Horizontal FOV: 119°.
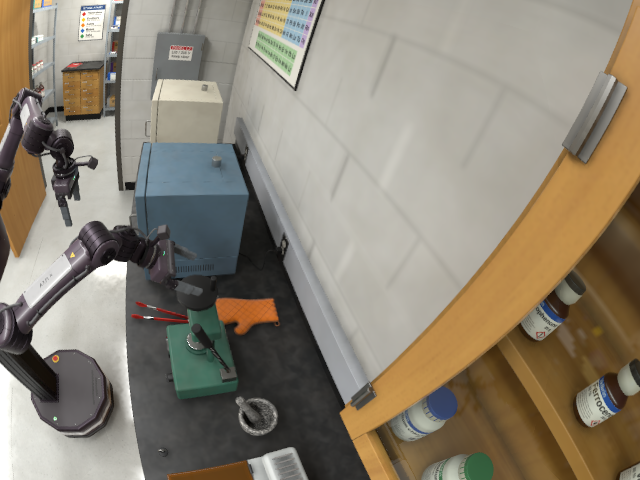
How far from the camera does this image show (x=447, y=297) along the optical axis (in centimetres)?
65.8

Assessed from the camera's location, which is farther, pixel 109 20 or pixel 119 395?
pixel 109 20

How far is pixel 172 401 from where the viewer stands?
886 millimetres

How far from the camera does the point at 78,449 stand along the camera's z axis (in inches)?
43.74

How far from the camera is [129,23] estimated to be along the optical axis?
177.9 centimetres

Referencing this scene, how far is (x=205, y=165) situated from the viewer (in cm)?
117.8

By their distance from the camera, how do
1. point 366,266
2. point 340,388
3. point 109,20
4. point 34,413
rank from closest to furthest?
point 366,266 < point 340,388 < point 34,413 < point 109,20

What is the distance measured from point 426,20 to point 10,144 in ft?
4.142

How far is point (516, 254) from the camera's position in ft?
0.690

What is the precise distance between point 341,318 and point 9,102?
113.76 inches

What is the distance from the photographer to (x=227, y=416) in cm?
91.6

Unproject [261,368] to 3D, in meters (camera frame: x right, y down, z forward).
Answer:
(-0.224, 0.493, 1.100)

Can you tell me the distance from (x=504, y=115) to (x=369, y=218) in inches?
19.70

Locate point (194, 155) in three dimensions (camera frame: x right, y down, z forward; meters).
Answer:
(-0.537, -0.361, 1.212)

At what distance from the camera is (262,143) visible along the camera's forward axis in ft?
5.869

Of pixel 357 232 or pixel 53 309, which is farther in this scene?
pixel 53 309

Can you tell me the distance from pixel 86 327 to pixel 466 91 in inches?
97.42

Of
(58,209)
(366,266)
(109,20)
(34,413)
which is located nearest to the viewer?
(366,266)

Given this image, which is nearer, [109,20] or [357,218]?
[357,218]

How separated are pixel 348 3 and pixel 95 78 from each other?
448.5 cm

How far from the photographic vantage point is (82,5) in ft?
8.960

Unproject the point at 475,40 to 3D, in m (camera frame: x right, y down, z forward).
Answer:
(0.339, -0.434, 0.514)

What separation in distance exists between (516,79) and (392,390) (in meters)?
0.584
